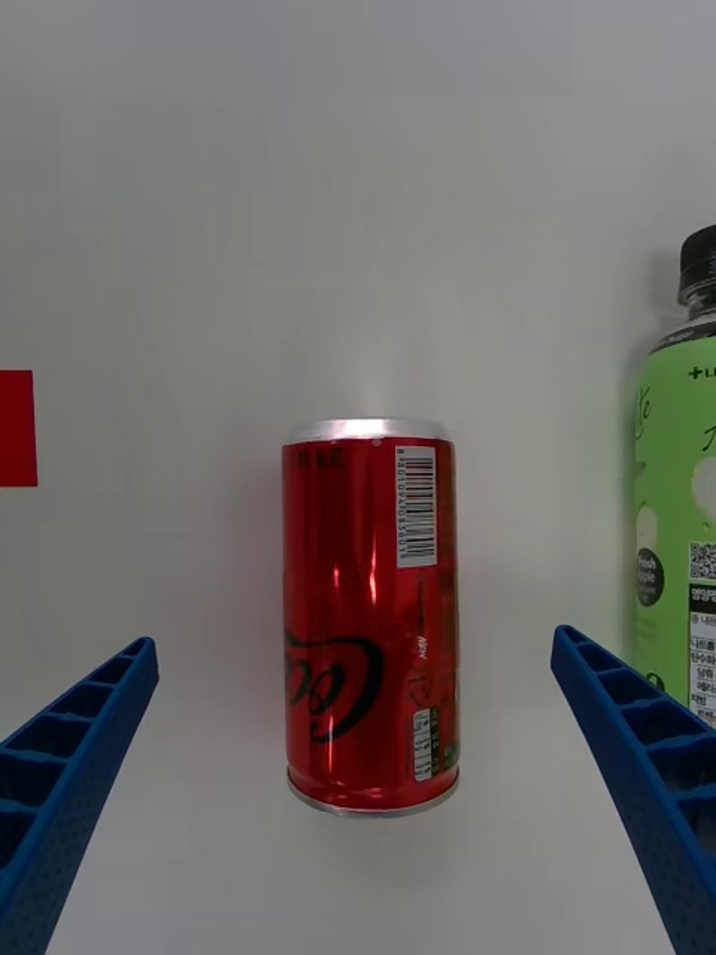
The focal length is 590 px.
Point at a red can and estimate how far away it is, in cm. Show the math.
Position in the image: (369, 615)
Edge pixels: (368, 418), (373, 813)
Span in pixels = √((373 − 368)² + (813 − 418)²) = 395 px
True span ≈ 10.4 cm
Depth = focal length × true span ÷ span in pixels = 590 × 10.4 ÷ 395 = 15.5 cm
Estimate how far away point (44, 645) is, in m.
0.176
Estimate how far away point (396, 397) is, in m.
0.213
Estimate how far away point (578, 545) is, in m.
0.232
